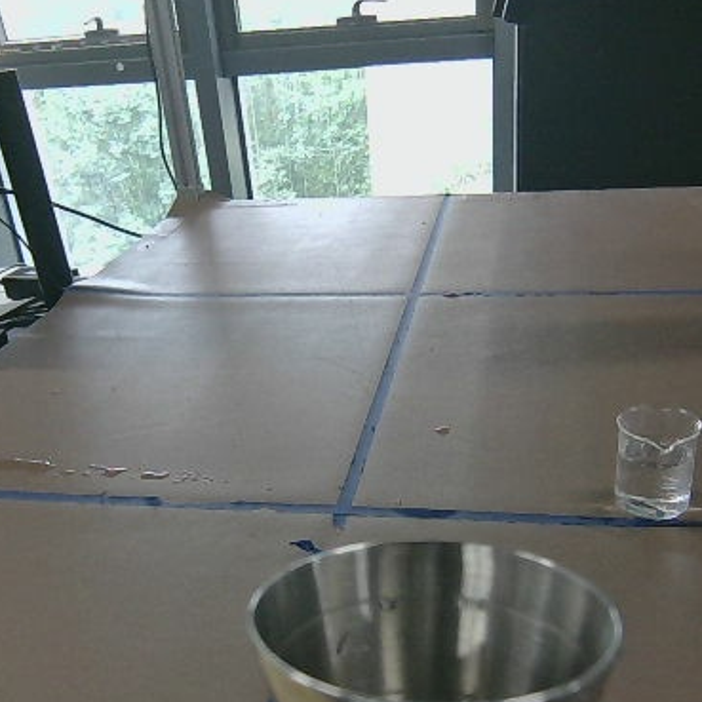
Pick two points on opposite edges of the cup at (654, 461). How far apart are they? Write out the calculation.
Actual size ~ 4.5 cm
Edge pixels: (617, 461), (693, 463)
Apparent size = sqrt((693 - 617)**2 + (463 - 461)**2) = 76 px
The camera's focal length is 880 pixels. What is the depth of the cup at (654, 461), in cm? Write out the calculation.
Depth = focal length * actual size / apparent size = 880 * 4.5 / 76 = 52.1 cm
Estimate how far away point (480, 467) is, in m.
0.63
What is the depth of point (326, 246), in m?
1.10
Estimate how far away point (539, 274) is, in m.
0.96
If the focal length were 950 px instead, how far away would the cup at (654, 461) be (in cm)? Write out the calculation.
Depth = focal length * actual size / apparent size = 950 * 4.5 / 76 = 56.2 cm
